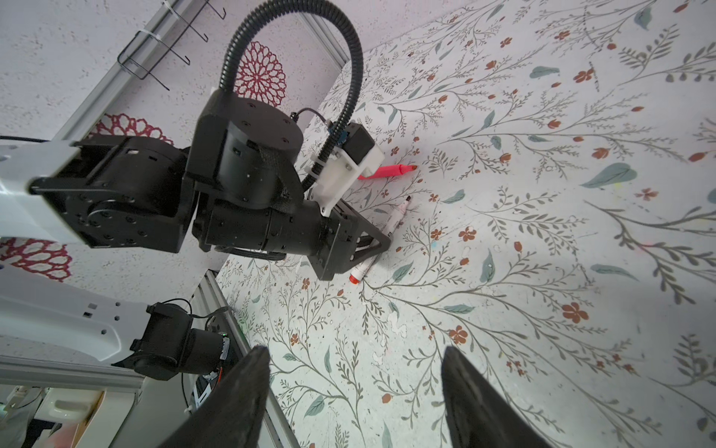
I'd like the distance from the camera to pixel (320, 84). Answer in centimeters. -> Approximately 81.3 cm.
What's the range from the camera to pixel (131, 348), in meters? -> Approximately 0.328 m.
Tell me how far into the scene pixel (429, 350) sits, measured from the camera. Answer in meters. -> Approximately 0.240 m.
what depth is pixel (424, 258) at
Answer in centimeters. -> Approximately 28.8 cm.
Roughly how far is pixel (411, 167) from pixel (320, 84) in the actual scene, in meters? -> Approximately 0.599 m.
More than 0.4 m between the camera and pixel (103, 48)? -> Yep.
